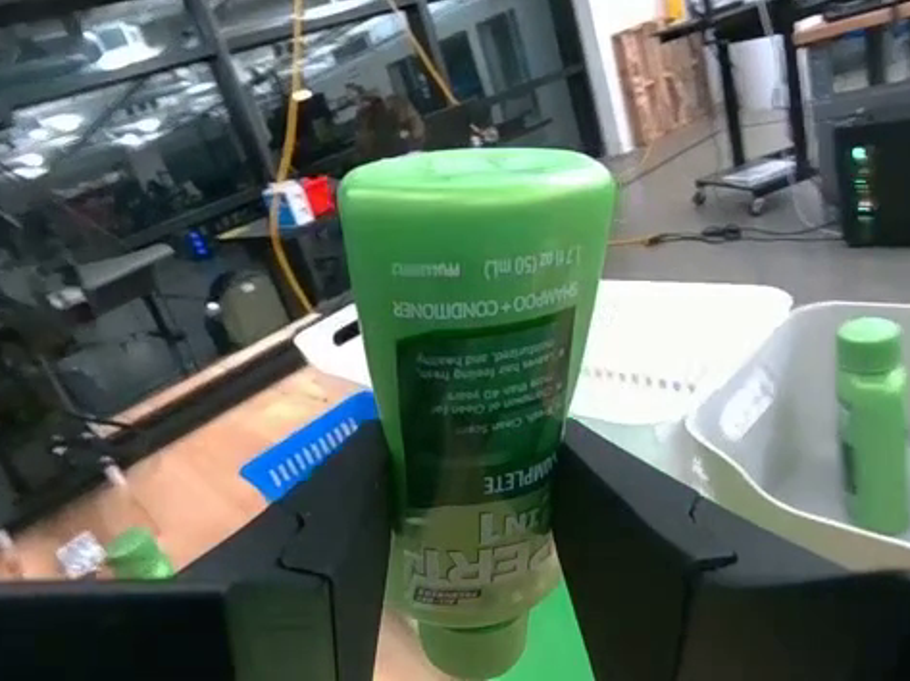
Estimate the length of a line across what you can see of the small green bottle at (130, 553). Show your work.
Actual size ≈ 2.5 cm
Edges: (106, 553), (162, 553)
Size in pixels = 162 - 106 = 56 px
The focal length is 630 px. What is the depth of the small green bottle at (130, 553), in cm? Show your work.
Depth = focal length * actual size / size in pixels = 630 * 2.5 / 56 = 28.1 cm
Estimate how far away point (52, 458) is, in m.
0.605
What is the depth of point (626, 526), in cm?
7.2
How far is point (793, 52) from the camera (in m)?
2.770
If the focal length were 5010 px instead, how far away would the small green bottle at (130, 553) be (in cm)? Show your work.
Depth = focal length * actual size / size in pixels = 5010 * 2.5 / 56 = 223.7 cm
